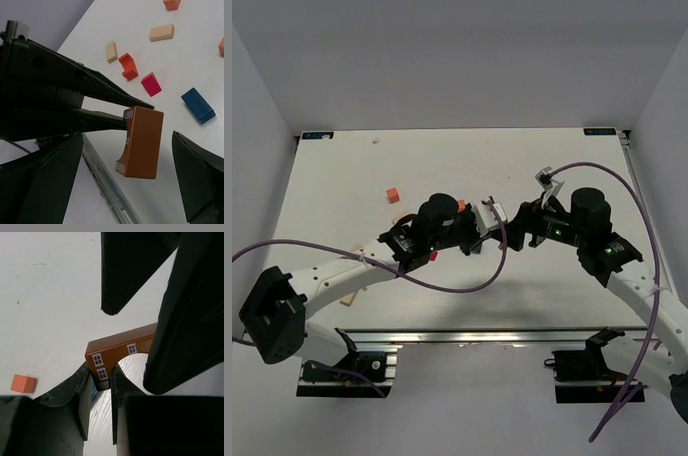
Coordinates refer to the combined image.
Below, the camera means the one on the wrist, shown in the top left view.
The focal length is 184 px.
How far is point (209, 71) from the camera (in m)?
0.364
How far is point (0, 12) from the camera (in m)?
0.572
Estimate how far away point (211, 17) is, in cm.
39.5
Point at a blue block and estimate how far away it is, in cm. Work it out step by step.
Location: (197, 105)
Edge pixels: (187, 91), (209, 119)
Size in the image = √((209 - 187)² + (119 - 91)²) = 36 px
Real size ≈ 6.4 cm
Distance = focal length × real size / size in the image = 184 × 6.4 / 36 = 32.7 cm
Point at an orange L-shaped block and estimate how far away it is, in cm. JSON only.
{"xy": [128, 66], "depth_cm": 46.2}
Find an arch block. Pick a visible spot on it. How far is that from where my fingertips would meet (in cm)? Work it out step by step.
Where the fingertips would meet: at (127, 135), depth ≈ 14.9 cm
Arch block: at (144, 142), depth ≈ 15.5 cm
Ahead = object depth - fingertip depth = 15.5 - 14.9 = 0.6 cm
Right of the fingertips ≈ 1.5 cm
Down from the fingertips ≈ 0.7 cm
Straight-line distance = √(ahead² + right² + down²) = √(0.6² + 1.5² + 0.7²) = 1.8 cm
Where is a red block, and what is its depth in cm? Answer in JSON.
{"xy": [151, 84], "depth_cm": 40.5}
